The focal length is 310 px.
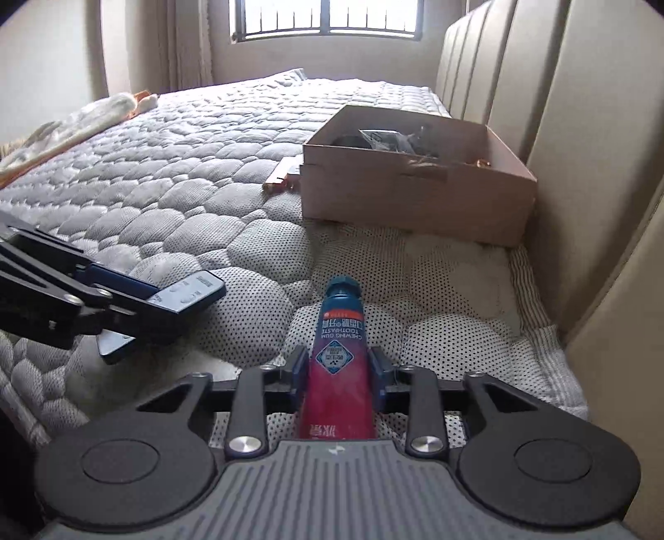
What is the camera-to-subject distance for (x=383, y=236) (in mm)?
260

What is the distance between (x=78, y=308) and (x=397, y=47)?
228.7 cm

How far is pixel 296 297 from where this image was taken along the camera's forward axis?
20.9cm

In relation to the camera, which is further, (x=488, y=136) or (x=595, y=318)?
(x=488, y=136)

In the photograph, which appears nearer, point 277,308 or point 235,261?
point 277,308

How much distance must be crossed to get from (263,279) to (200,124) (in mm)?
579

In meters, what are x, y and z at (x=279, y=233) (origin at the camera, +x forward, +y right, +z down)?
(0.249, -0.048, -0.038)

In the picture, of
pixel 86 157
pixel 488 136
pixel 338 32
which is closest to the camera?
pixel 488 136

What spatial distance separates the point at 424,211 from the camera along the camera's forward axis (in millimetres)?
248

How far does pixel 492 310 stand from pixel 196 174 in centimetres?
37.1

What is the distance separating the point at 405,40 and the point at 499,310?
7.177 feet

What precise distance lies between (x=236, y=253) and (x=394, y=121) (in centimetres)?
28.4

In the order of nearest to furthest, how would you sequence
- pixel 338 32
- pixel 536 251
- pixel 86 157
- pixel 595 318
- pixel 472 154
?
pixel 595 318
pixel 536 251
pixel 472 154
pixel 86 157
pixel 338 32

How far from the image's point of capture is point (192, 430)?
0.200 ft

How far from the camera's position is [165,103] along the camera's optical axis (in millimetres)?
965

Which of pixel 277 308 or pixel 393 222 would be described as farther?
pixel 393 222

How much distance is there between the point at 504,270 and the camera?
0.233 metres

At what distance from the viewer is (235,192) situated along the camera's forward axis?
1.021ft

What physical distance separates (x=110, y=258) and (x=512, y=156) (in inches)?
15.33

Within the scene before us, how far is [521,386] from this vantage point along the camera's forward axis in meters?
0.147

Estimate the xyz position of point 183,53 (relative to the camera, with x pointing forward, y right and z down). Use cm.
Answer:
(168.9, -118.8, -174.2)

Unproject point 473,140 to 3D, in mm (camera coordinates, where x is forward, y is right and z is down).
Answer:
(361, 184, -189)

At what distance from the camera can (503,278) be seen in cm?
22.7
